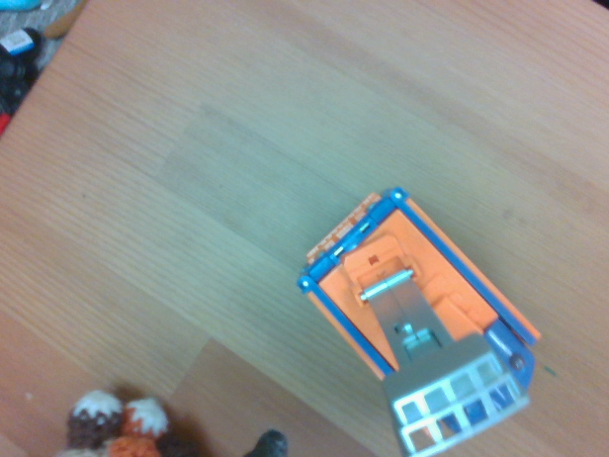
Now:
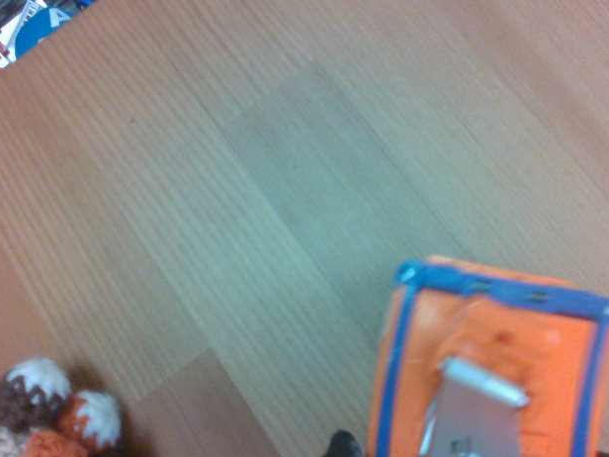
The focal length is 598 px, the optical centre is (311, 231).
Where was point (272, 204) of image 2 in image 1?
[214, 218]
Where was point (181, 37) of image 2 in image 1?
[95, 119]
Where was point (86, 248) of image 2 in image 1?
[88, 303]
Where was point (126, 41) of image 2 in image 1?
[52, 136]
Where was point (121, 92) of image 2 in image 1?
[65, 177]
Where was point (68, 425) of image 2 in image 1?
[129, 430]
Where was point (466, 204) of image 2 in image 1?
[349, 168]
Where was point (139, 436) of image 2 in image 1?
[183, 417]
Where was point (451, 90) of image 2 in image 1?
[309, 91]
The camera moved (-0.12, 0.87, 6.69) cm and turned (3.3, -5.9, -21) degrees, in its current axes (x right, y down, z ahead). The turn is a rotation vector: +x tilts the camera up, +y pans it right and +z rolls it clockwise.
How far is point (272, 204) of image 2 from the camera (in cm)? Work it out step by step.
In image 1: (214, 218)
Lens distortion: small
Corrected for the turn = (214, 218) rotated by (-3.3, 5.9, 21) degrees = (280, 229)
Shift in y = 229 - 204 = 25 px
Pixels from centre = 229 - 231 = -2 px
Depth = (focal length * move down - pixels from centre * move ahead) / shift = (598 * 0.87 - (-2) * 6.69) / 25 = (520.26 - (-13.38)) / 25 = 533.64 / 25 = 21.3 cm
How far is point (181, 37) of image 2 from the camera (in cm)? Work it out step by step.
In image 1: (95, 119)
Lens distortion: small
Corrected for the turn = (95, 119) rotated by (-3.3, 5.9, 21) degrees = (209, 100)
Shift in y = 100 - 37 = 63 px
Pixels from centre = 100 - 231 = -131 px
Depth = (focal length * move down - pixels from centre * move ahead) / shift = (598 * 0.87 - (-131) * 6.69) / 63 = (520.26 - (-876.39)) / 63 = 1396.65 / 63 = 22.2 cm
